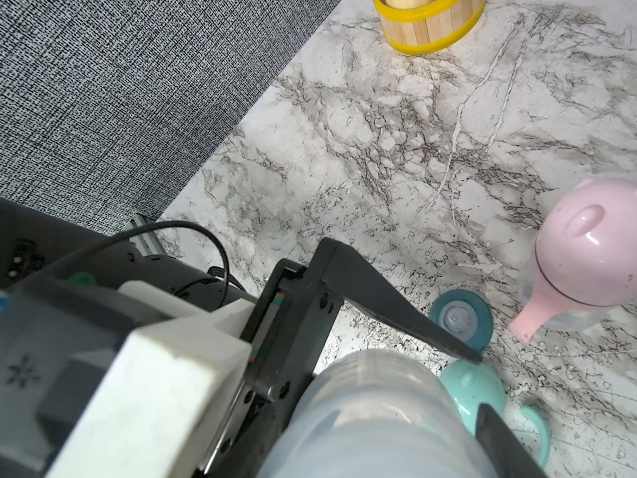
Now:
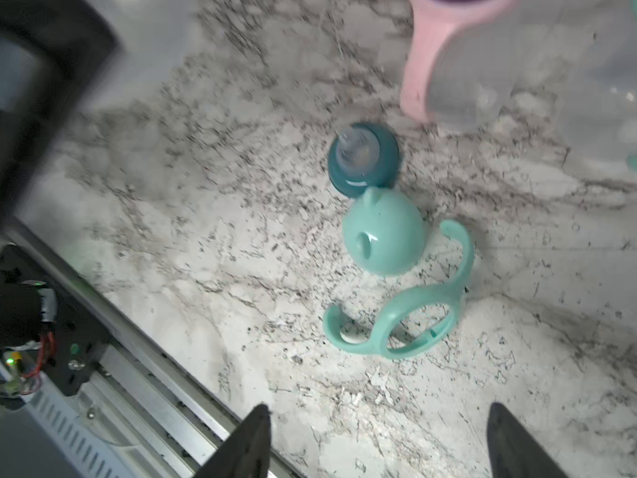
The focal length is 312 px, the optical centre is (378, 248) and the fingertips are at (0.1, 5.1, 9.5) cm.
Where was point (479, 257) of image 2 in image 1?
[553, 447]
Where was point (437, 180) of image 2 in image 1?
[523, 360]
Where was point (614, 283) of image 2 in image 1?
out of view
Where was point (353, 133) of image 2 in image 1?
[457, 306]
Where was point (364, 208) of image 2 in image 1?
[460, 386]
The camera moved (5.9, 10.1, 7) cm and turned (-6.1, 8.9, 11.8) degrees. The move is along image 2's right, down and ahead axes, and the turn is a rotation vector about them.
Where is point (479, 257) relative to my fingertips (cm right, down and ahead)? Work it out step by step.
In image 1: (553, 447)
Lens distortion: small, but non-square pixels can throw off triangulation
Estimated depth ≈ 25.8 cm
Right of the camera = (x − centre x) × depth / focal length = (479 − 378) × 25.8 / 312 = 8.4 cm
Down from the camera = (y − centre y) × depth / focal length = (257 − 248) × 25.8 / 312 = 0.7 cm
Offset = (right, down, depth) − fingertips = (8.4, 0.7, 25.8) − (0.1, 5.1, 9.5) = (8.3, -4.4, 16.3) cm
Would the fingertips close on that exact spot? no
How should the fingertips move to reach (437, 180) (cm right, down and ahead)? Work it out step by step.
In image 1: (523, 360)
Lens distortion: small, but non-square pixels can throw off triangulation
Estimated depth ≈ 27.6 cm
Right of the camera ≈ 5.2 cm
Down from the camera ≈ -5.6 cm
Offset = (right, down, depth) − fingertips = (5.2, -5.6, 27.6) − (0.1, 5.1, 9.5) = (5.1, -10.7, 18.1) cm
Would the fingertips close on that exact spot? no
